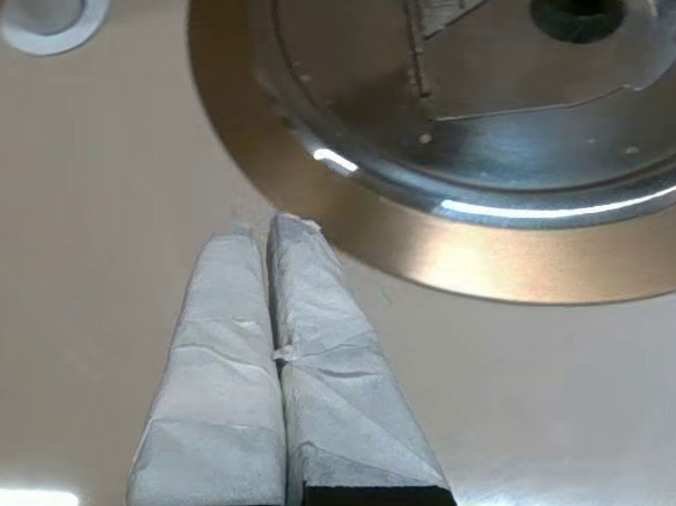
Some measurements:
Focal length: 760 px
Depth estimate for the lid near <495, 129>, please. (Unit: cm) 33.5 cm.
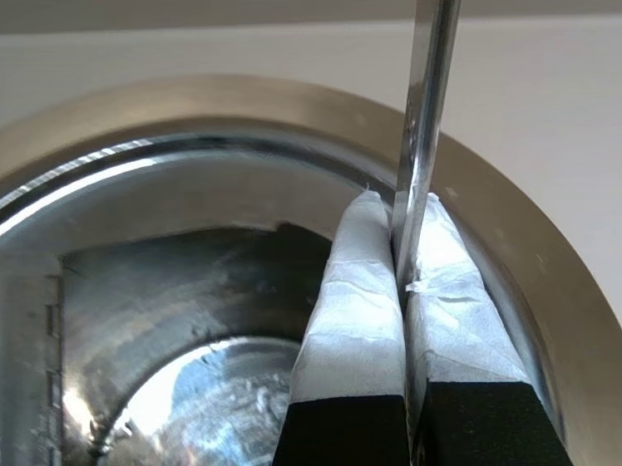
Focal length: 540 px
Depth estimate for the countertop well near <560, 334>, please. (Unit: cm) 20.0 cm.
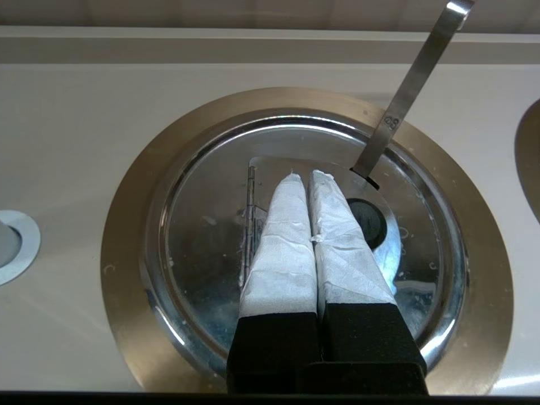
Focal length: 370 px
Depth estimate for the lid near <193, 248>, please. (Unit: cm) 26.3 cm.
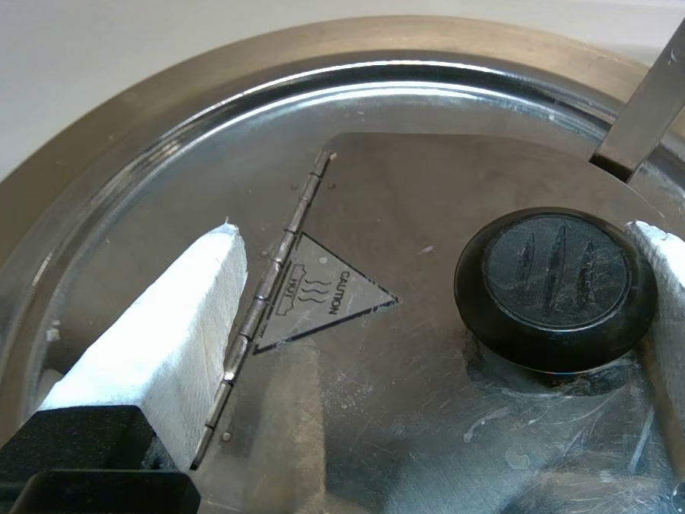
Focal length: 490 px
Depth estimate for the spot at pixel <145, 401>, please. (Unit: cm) 8.0 cm.
